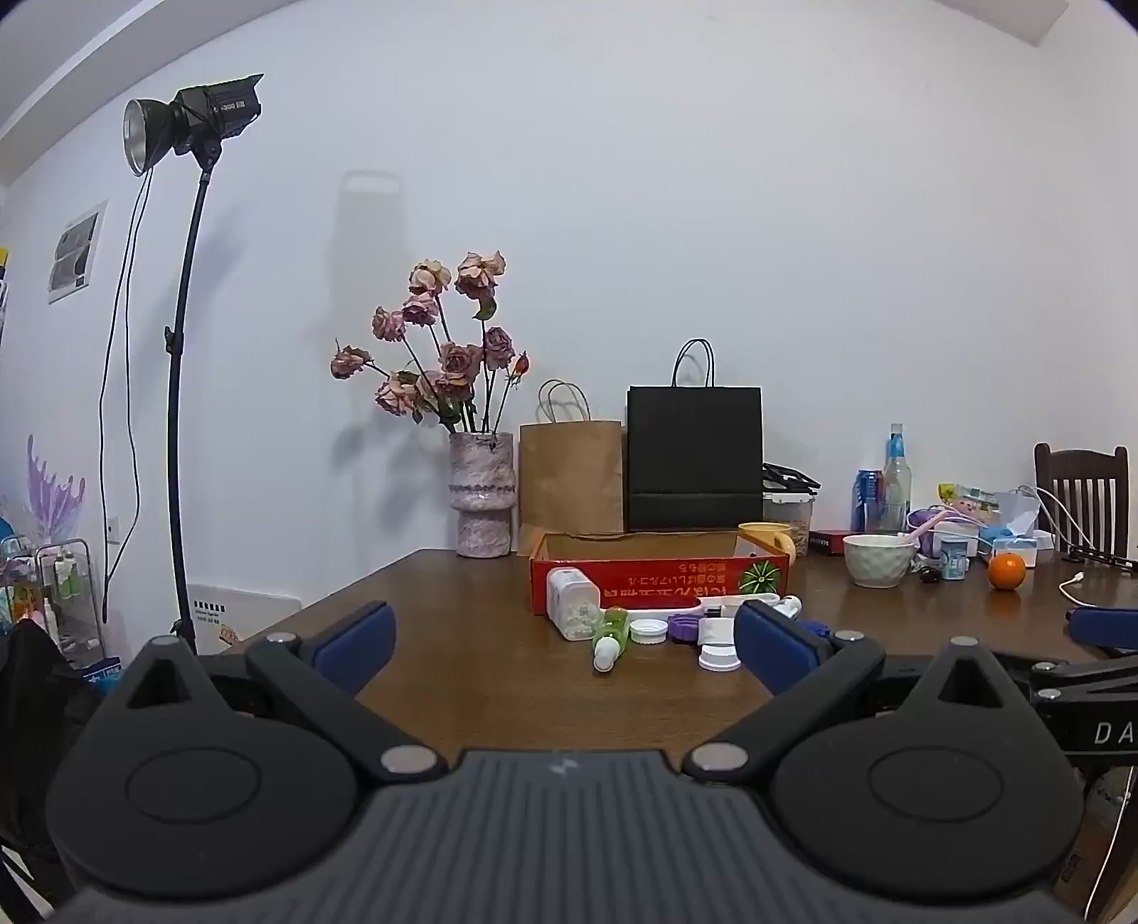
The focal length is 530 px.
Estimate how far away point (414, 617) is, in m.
0.630
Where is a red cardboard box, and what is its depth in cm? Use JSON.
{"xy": [638, 569], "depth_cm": 63.4}
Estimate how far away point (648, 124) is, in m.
1.056
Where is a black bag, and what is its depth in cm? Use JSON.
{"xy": [693, 466], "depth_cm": 96.5}
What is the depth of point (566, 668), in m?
0.479
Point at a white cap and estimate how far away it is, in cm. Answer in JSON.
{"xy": [606, 649], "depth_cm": 46.7}
